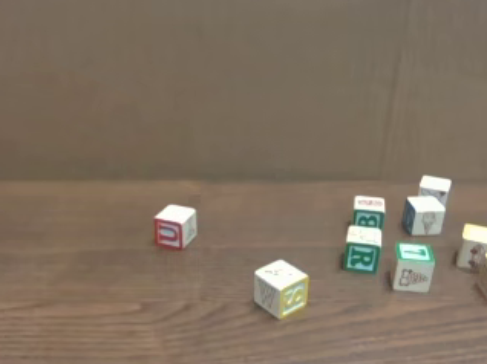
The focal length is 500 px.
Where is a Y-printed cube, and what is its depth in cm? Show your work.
Location: (282, 283)
Edge pixels: (254, 274), (306, 304)
Apparent size = √((306 - 254)² + (304 - 274)²) = 60 px
Actual size ≈ 4.8 cm
Depth = focal length · actual size / apparent size = 500 · 4.8 / 60 = 40.0 cm
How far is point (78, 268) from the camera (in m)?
0.447
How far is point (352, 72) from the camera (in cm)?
57.1
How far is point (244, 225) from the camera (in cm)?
52.0
